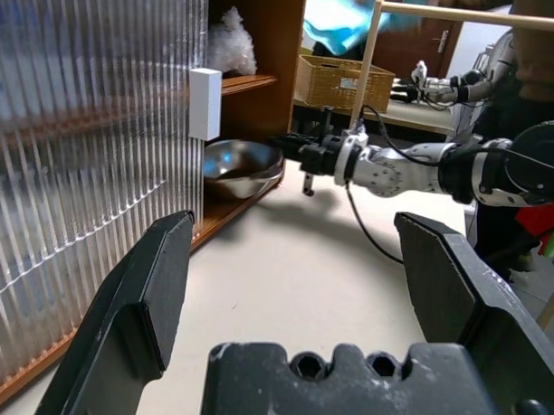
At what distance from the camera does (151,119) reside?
0.282m

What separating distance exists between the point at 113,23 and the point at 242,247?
0.244 meters

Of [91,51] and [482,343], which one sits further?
[91,51]

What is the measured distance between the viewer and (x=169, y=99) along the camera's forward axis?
29.4cm

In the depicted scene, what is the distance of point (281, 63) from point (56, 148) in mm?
351

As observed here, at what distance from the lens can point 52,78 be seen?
0.203 meters

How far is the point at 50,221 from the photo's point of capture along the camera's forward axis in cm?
22.4

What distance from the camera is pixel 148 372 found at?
0.250 feet

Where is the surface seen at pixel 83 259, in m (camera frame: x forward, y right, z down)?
(0.255, -0.141, 0.038)

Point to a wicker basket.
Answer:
(340, 82)

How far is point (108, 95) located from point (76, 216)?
8.6cm

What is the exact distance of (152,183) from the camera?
30.2 centimetres

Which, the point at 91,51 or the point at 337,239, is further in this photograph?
the point at 337,239

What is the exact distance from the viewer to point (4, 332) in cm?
21.6

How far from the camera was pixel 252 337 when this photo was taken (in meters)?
0.280

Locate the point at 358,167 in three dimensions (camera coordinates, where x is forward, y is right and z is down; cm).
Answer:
(45.4, 10.4, -5.1)

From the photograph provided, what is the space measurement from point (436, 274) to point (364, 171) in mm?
377

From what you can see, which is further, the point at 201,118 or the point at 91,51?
the point at 201,118
